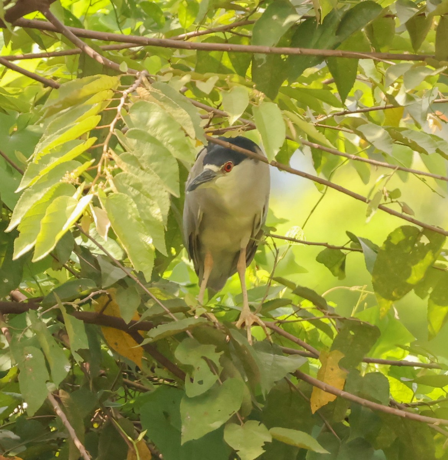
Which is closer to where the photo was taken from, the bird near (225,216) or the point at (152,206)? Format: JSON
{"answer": "point at (152,206)"}
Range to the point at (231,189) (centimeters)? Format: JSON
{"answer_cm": 183.8}
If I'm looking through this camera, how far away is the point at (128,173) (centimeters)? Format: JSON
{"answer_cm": 95.6}
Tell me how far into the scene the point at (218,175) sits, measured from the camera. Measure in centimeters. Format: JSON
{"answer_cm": 176.0}
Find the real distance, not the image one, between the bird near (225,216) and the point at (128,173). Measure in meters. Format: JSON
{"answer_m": 0.970}
